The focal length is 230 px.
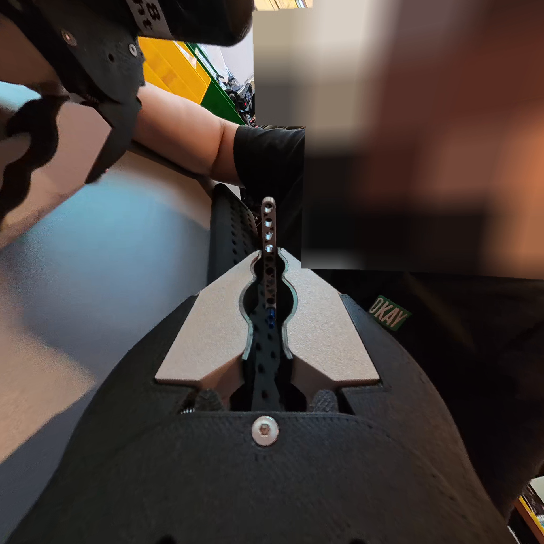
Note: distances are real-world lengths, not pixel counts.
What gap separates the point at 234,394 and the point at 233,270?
0.333 feet

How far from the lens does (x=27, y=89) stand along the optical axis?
19.8 centimetres

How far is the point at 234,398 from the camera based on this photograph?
16.0 cm

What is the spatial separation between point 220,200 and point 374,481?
387 millimetres

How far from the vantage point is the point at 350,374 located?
65mm

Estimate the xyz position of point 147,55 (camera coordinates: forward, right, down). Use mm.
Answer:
(346, -189, -328)

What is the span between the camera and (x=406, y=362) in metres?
0.07

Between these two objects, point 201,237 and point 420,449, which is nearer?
point 420,449

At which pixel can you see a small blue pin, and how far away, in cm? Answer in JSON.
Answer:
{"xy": [270, 319], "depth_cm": 15.4}

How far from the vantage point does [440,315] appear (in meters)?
0.23

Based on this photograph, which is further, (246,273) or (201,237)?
(201,237)

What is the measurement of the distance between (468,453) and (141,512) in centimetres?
27.5

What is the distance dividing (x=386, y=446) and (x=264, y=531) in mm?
28

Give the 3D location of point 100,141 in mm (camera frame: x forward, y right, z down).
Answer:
(137, -103, -78)

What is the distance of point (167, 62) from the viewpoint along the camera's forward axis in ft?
1.16

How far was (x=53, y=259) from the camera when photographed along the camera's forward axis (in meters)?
0.14

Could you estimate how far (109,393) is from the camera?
61 millimetres

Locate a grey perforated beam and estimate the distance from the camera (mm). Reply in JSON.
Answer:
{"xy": [268, 232], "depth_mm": 128}

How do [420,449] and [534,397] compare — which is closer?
[420,449]
